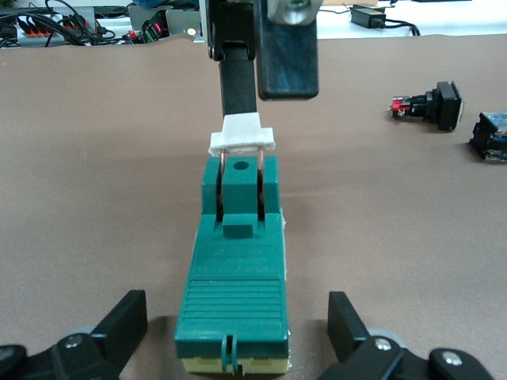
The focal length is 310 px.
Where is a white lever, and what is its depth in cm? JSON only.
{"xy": [244, 139], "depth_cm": 17.9}
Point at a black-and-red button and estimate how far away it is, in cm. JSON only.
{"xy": [428, 107], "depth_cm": 30.8}
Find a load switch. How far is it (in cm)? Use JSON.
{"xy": [234, 277], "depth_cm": 13.2}
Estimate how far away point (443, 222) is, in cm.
20.1
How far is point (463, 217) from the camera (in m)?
0.20
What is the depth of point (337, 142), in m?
0.29
